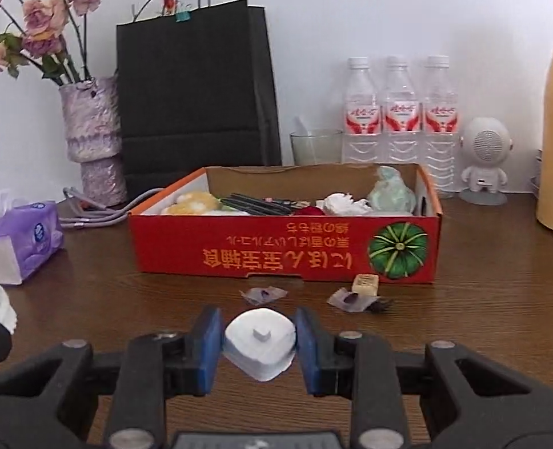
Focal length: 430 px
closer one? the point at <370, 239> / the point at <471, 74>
point at <370, 239>
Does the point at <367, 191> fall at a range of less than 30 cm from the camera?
No.
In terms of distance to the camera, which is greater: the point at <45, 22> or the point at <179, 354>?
point at <45, 22>
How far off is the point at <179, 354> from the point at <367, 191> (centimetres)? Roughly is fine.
54
